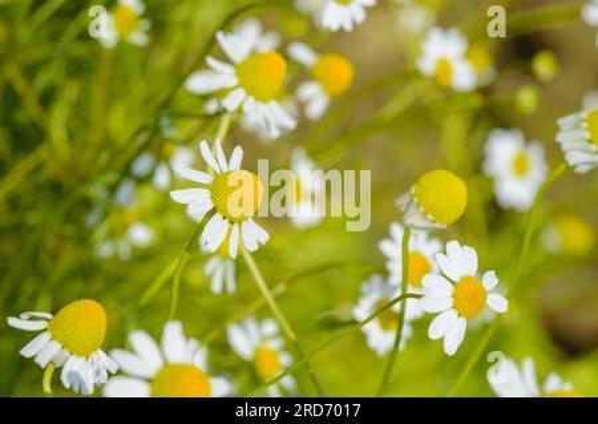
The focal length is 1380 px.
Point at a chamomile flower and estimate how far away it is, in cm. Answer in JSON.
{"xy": [165, 368], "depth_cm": 20.4}
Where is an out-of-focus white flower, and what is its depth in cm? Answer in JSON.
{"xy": [247, 77], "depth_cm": 23.3}
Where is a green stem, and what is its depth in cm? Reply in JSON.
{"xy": [516, 278], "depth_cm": 20.6}
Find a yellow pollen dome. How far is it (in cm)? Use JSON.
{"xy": [80, 327], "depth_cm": 19.3}
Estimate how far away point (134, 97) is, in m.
0.291
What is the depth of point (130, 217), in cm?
29.0
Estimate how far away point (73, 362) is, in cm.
19.4
